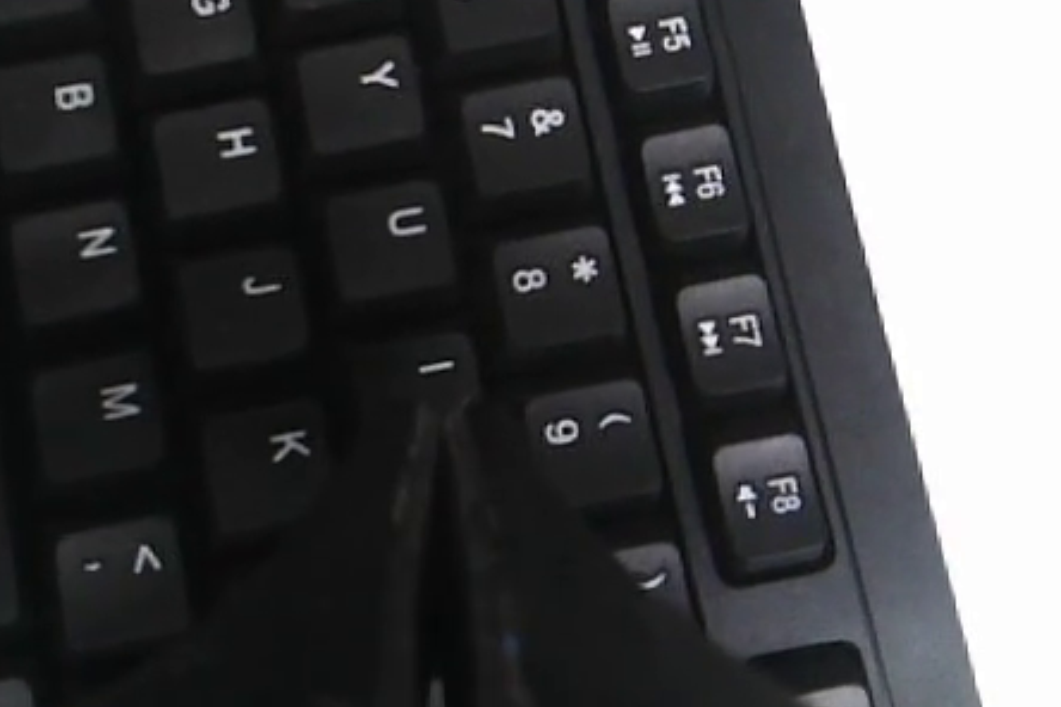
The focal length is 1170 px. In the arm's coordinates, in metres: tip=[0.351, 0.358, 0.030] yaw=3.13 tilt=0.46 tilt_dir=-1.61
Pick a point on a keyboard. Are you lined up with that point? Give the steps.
Keyboard: pixel (189, 80)
Going straight down, the gripper lands at: (431, 525)
Offset right in the image ≈ -0.031 m
Offset up in the image ≈ 0.053 m
Image right, in the arm's axes = (cos(yaw), sin(yaw)) = (cos(3.13), sin(3.13)) = (-1.000, 0.012)
Image up, in the arm's axes = (-sin(yaw), cos(yaw)) = (-0.012, -1.000)
Move = offset right × image right + offset up × image up = -0.031 × (-1.000, 0.012) + 0.053 × (-0.012, -1.000) = (0.030, -0.053) m
New position = tip + move = (0.351, 0.358) + (0.030, -0.053) = (0.381, 0.305) m
Distance to move = √(0.030² + (-0.053)²) = 0.061 m
Lined up (within 0.02 m)? 0.061 ≥ 0.02, so no
